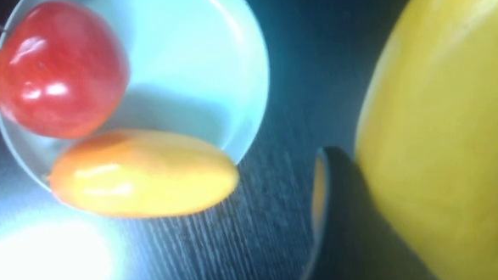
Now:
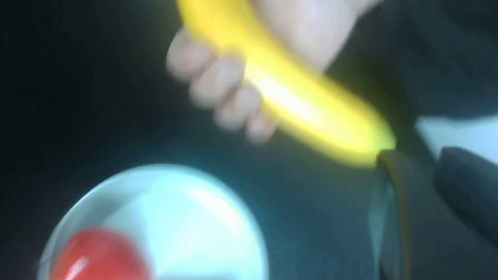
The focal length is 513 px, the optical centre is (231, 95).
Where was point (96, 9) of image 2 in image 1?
out of view
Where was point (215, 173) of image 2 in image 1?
out of view
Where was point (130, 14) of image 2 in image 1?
out of view
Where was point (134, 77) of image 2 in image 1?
out of view
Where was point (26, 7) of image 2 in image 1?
out of view
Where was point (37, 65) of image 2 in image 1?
out of view
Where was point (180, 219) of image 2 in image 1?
[199, 10]
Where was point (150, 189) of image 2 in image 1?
out of view
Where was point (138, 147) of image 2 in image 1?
out of view
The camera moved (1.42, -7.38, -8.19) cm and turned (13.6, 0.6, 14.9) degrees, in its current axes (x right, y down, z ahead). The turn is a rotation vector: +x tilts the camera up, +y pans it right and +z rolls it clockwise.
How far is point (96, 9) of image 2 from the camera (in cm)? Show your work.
In image 1: out of view, so can't triangulate
Depth by eye ≈ 47.5 cm
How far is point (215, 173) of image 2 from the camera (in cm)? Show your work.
In image 1: out of view, so can't triangulate
Depth by eye ≈ 47.6 cm
